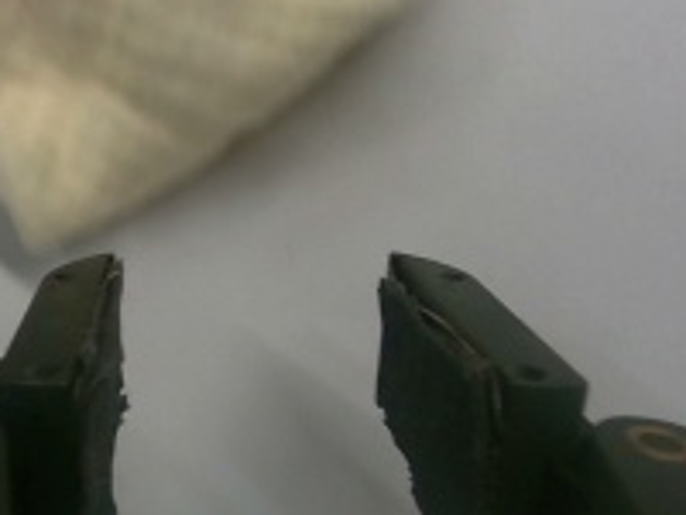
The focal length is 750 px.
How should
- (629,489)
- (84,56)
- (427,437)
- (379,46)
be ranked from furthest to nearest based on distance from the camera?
(379,46)
(84,56)
(427,437)
(629,489)

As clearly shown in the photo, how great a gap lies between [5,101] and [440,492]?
0.108 meters

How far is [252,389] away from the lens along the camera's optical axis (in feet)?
0.452

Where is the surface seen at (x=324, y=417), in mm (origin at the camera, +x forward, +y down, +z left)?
(137, 29, 4)

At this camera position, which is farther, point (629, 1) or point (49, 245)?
point (629, 1)

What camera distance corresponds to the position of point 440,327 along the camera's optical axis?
0.293 ft

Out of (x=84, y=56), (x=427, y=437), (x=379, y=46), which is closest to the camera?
(x=427, y=437)

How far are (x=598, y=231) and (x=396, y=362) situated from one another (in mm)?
78

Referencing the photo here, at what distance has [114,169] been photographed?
0.474 feet

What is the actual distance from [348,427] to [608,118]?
9.1 cm

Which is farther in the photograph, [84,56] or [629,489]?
[84,56]

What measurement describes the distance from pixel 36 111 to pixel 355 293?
7.3 centimetres

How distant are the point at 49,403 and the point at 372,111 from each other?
12.0cm

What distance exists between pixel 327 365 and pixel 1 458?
8.5 cm

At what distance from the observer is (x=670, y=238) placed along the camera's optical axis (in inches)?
6.35

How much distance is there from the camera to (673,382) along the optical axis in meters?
0.146

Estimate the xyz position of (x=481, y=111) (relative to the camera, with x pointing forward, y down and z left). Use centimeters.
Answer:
(17.5, -3.2, -2.9)

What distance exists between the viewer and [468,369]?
8.0cm

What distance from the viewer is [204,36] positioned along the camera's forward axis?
140 millimetres

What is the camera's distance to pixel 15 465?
6.8cm

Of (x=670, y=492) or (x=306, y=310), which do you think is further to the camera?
(x=306, y=310)

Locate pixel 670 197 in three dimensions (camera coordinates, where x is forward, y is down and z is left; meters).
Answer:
(0.166, -0.012, -0.064)

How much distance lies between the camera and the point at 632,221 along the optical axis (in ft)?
0.533
